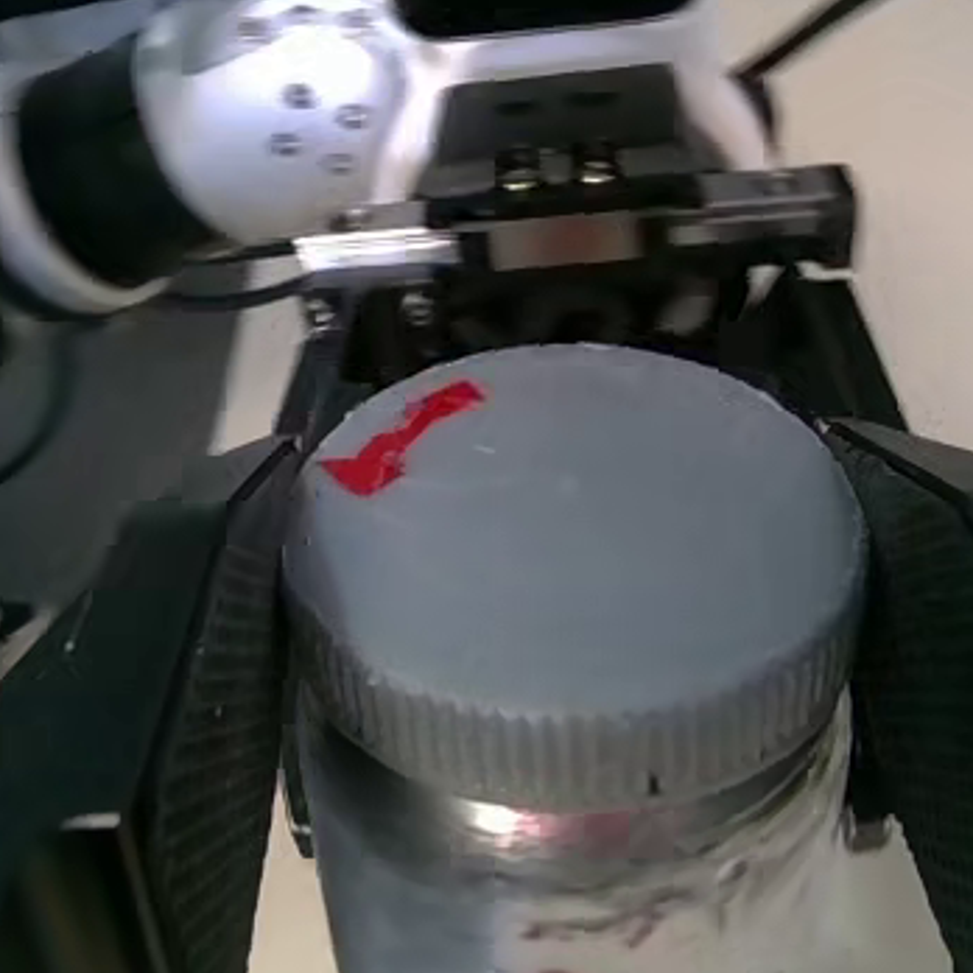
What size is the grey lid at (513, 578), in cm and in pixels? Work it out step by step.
True span ≈ 4.3 cm
Opposite edges: (286, 578), (859, 578)
Apparent span = 859 - 286 = 573 px
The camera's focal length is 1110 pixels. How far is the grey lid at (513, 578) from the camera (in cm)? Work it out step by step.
Depth = focal length × true span / apparent span = 1110 × 4.3 / 573 = 8.3 cm
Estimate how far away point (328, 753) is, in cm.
8.4
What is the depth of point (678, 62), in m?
0.161
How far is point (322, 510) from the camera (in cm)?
8.9
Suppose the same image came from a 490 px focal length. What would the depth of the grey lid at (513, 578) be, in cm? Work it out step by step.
Depth = focal length × true span / apparent span = 490 × 4.3 / 573 = 3.7 cm
